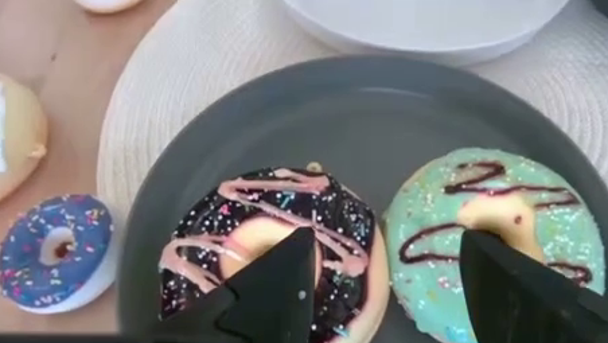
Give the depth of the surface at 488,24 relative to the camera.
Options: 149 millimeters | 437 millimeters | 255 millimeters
255 millimeters

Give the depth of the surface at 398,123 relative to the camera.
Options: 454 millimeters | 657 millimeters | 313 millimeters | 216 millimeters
216 millimeters

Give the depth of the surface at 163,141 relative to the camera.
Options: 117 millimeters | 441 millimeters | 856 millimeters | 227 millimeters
227 millimeters

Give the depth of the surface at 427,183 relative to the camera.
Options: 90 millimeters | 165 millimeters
165 millimeters

